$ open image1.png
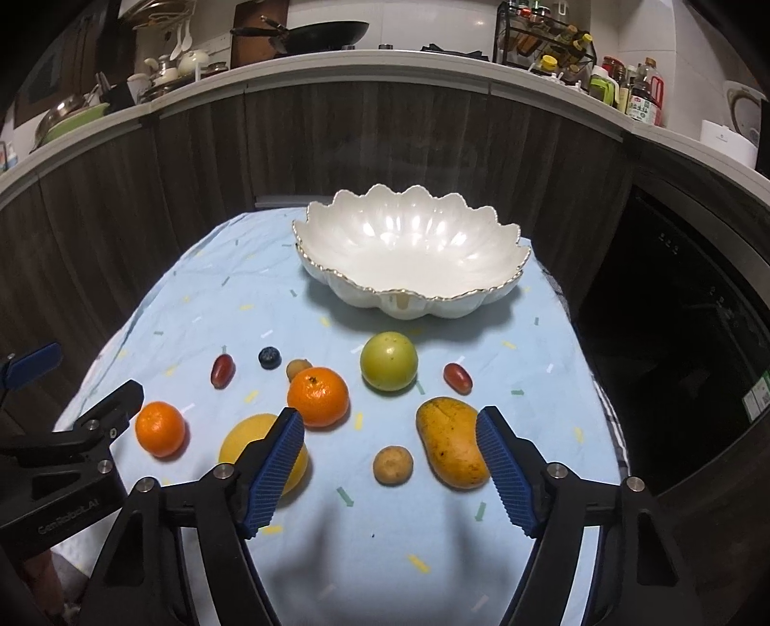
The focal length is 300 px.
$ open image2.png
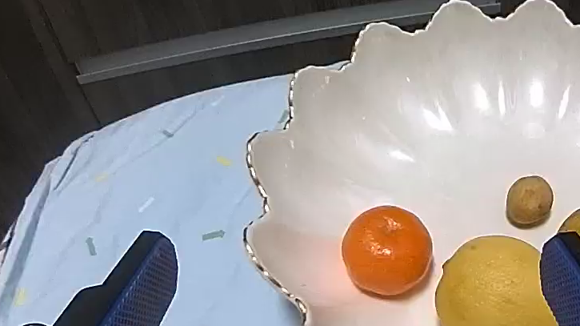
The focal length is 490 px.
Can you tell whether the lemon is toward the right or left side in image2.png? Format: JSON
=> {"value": "right"}
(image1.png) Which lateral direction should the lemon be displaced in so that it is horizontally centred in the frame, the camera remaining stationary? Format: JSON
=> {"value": "right"}
